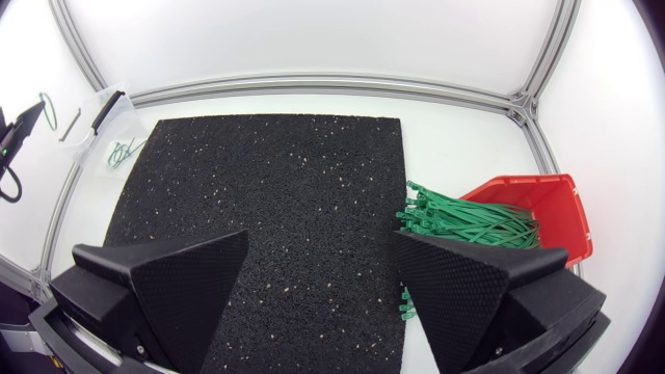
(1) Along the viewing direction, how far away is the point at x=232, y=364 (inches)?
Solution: 9.3in
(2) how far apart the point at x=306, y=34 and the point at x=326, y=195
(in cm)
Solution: 33.8cm
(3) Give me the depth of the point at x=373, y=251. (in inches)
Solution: 12.4in
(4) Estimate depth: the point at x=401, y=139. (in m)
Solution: 0.417m
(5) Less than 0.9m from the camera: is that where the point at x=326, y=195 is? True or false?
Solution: true
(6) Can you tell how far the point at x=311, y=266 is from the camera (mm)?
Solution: 312mm
